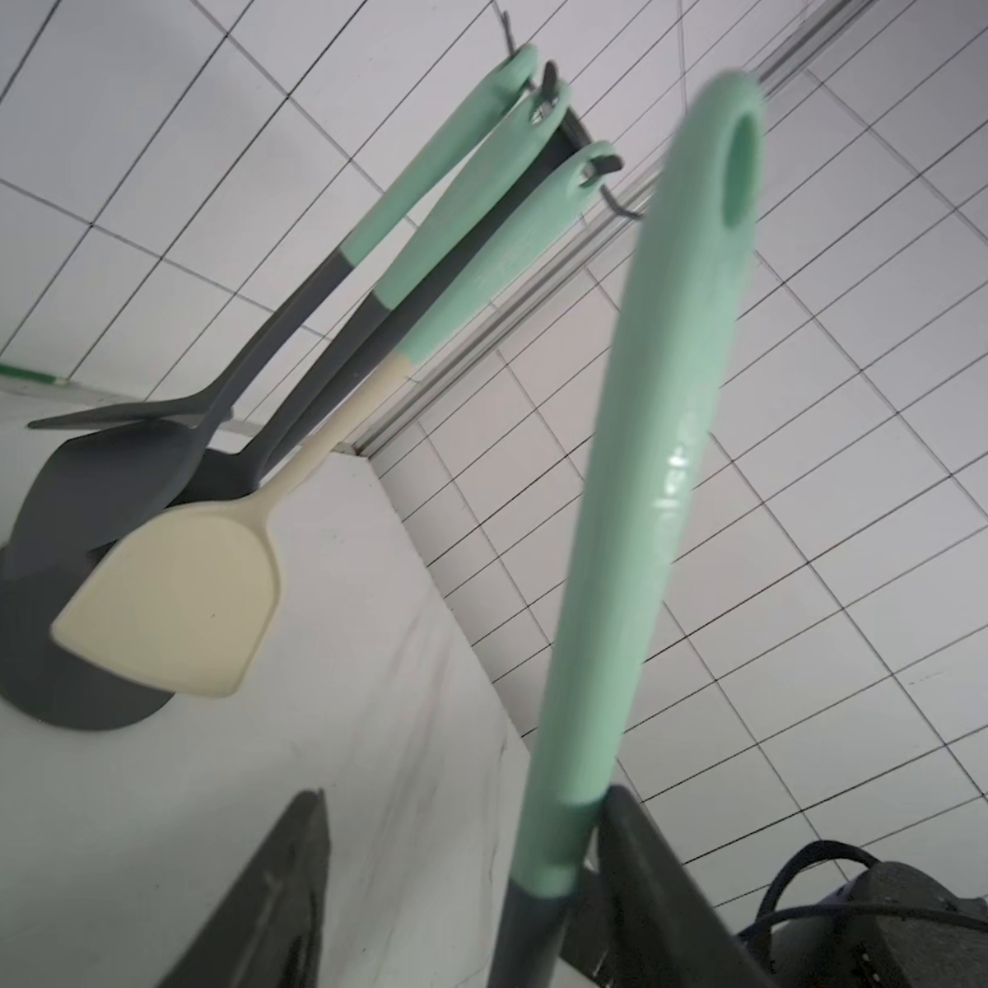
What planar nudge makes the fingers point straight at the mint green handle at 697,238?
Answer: Right: 2.7 centimetres; up: 8.4 centimetres
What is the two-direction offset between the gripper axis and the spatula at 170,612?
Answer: Left: 14.6 centimetres; down: 9.2 centimetres
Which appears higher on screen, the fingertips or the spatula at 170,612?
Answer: The spatula at 170,612
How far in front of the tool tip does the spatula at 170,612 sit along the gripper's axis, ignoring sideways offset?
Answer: Approximately 16.9 centimetres
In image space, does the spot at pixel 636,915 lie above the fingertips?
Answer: No
